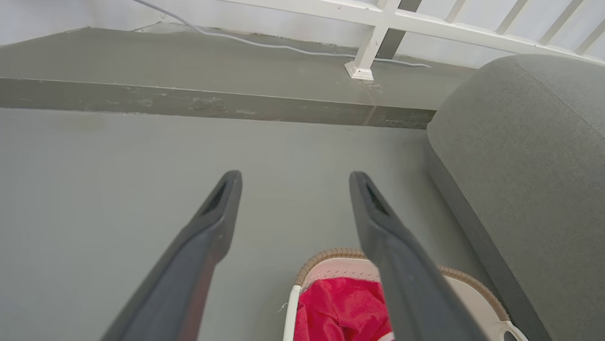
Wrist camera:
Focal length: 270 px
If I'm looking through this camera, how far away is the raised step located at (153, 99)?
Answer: It's 57.7 cm away.
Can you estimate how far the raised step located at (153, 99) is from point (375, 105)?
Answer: 54.6 cm
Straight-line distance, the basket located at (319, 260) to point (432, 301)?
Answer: About 29.2 cm, straight-line.
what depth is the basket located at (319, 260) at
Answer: It's roughly 34.4 cm from the lens.
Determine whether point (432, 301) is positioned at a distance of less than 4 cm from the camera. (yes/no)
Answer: No
